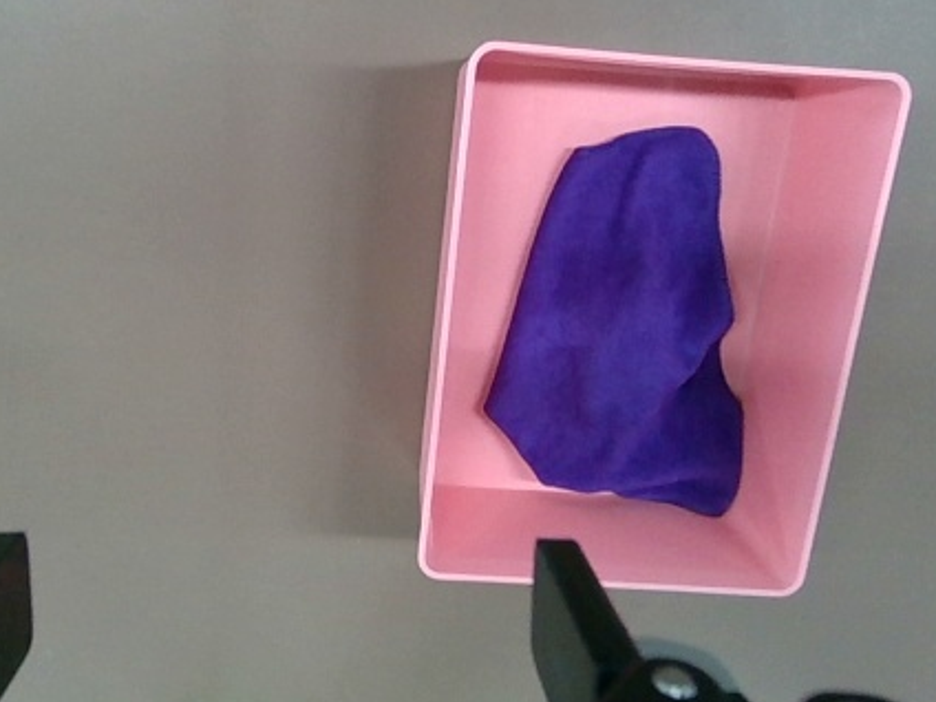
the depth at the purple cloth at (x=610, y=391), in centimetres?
Around 57.2 centimetres
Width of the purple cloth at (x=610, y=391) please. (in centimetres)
Around 13.8 centimetres
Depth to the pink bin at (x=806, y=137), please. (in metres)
Around 0.539 metres
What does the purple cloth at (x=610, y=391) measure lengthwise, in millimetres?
Around 251 millimetres
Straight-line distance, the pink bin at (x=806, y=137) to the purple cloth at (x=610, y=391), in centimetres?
Around 20.5 centimetres
